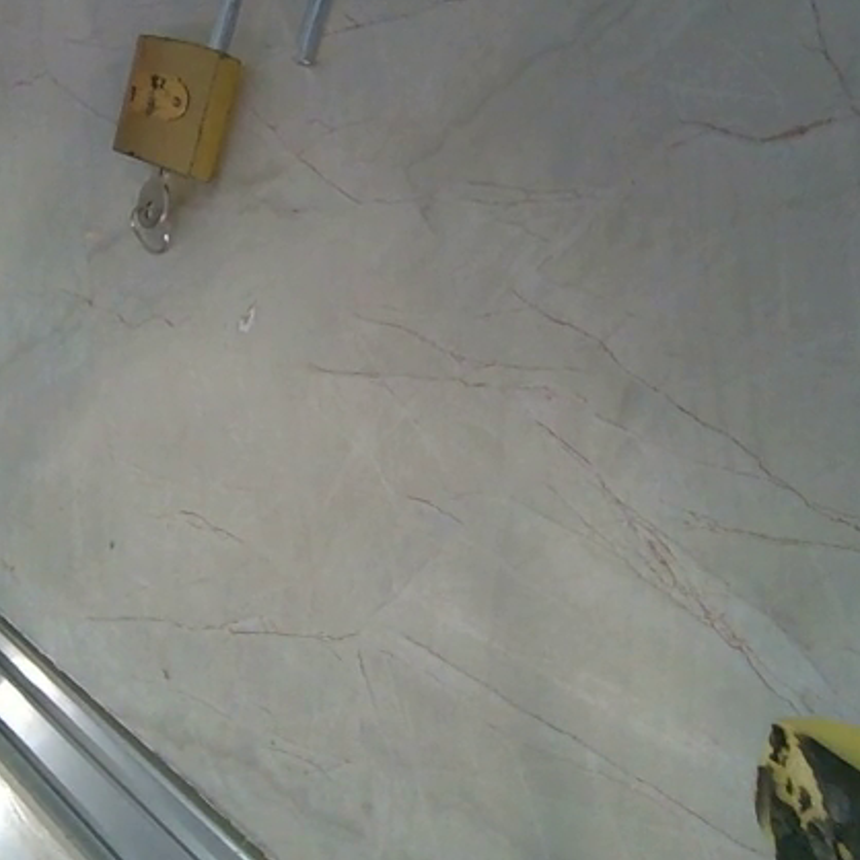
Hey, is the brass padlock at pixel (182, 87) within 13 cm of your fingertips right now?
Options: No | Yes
No
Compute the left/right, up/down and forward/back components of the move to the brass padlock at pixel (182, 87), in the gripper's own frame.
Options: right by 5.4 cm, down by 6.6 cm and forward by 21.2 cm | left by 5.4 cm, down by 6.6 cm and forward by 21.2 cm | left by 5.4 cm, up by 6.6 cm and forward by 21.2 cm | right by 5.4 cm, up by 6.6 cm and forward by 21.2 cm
left by 5.4 cm, up by 6.6 cm and forward by 21.2 cm
